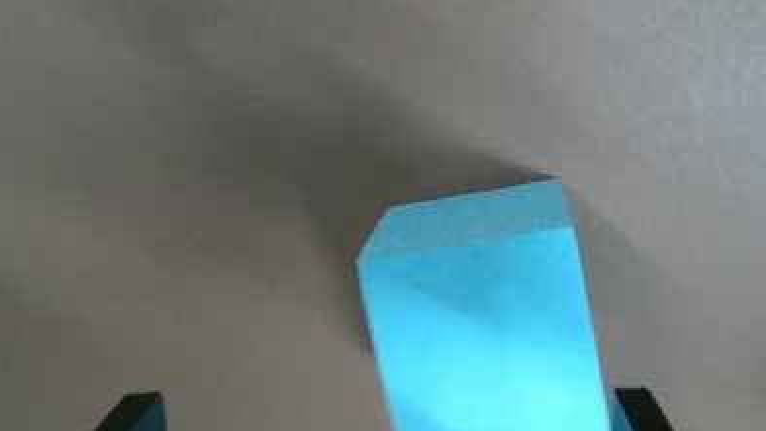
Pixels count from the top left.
Query: If only the blue block at (469, 279) can move, must it move right to line up with the gripper?
Result: No
Query: Determine whether a 59 mm forward translation of the gripper leaves the fingertips short of the point level with the blue block at (469, 279).
Result: No
